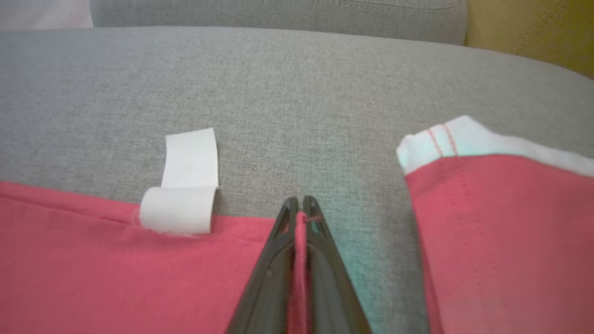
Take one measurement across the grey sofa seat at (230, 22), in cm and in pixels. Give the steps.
Physical span ≈ 51.8 cm
Opposite edges: (93, 22), (466, 22)
Span in pixels = 466 − 93 = 373 px
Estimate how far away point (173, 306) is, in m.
0.082
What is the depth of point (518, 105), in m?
0.156
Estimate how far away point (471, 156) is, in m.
0.073
